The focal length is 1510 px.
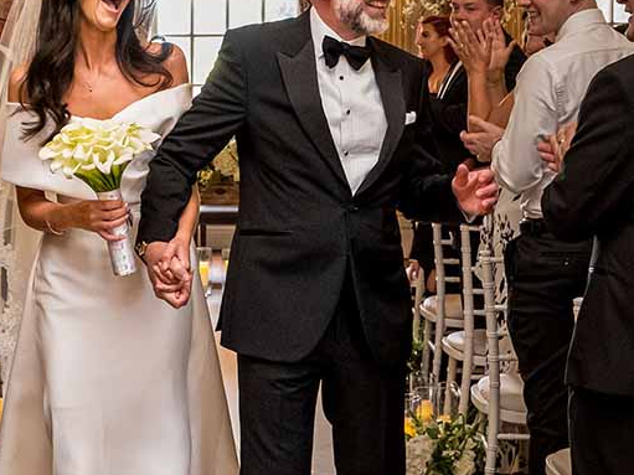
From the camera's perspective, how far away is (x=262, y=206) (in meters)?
3.89

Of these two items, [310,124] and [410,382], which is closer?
[310,124]

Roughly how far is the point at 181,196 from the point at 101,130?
28 centimetres

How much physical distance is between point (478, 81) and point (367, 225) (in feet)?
6.39

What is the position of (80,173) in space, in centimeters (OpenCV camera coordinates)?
(-61, -17, 387)

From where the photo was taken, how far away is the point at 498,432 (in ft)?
17.8

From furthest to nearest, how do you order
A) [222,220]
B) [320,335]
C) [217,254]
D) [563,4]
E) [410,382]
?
[217,254], [222,220], [410,382], [563,4], [320,335]

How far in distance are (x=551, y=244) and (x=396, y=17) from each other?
754 cm

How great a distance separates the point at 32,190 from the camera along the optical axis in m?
4.24

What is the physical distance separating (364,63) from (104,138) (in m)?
0.70

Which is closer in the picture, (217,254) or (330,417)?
(330,417)

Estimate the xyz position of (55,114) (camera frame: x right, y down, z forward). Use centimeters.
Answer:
(-73, -34, 416)

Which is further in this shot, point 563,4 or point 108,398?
point 563,4

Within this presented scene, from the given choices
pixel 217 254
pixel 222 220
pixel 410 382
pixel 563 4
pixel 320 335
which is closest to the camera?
pixel 320 335

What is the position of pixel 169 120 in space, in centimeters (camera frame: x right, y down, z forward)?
(-42, -33, 423)

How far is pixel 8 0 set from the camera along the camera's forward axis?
7.52m

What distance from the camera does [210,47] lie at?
13.2 m

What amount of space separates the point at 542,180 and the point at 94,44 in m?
1.67

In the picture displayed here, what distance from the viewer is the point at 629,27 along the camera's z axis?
4135 millimetres

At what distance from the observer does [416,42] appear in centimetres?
1253

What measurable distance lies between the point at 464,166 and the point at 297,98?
1.50 ft

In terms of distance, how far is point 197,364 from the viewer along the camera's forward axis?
4.33 m

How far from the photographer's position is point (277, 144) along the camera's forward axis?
386cm
